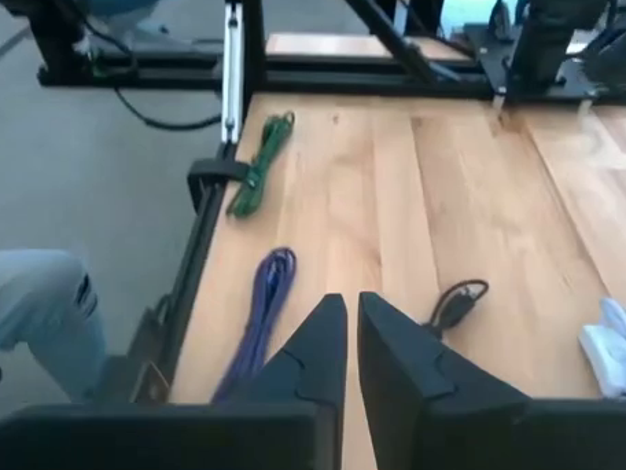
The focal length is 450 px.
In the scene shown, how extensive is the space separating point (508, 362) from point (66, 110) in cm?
228.4

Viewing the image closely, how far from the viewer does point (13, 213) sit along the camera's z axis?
1.58m

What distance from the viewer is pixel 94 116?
2.03 meters

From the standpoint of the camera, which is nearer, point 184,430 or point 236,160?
point 184,430

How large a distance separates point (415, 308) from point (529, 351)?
8.6 centimetres

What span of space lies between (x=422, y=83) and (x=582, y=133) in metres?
0.20

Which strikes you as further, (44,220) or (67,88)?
(44,220)

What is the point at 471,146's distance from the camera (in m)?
0.50

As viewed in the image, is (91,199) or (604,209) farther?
(91,199)

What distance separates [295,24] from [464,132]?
2.53 metres

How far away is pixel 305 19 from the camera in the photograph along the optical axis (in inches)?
109.72

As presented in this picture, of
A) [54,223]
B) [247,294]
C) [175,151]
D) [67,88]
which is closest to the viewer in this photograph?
[247,294]

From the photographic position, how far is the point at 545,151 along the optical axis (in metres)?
0.49

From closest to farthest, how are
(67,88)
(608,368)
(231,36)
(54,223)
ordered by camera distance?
(608,368) → (231,36) → (67,88) → (54,223)

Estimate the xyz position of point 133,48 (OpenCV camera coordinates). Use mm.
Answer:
(-248, -258, 611)

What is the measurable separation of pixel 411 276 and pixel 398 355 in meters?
0.30

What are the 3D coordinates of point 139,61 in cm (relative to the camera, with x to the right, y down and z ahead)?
(-23.6, -23.6, 60.0)

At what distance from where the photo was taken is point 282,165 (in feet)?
1.55

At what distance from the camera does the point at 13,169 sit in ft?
5.76

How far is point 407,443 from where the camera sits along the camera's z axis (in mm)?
72

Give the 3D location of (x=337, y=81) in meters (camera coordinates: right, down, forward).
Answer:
(0.031, -0.195, 0.567)

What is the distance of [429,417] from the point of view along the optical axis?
2.50 inches

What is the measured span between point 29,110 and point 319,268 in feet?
7.36
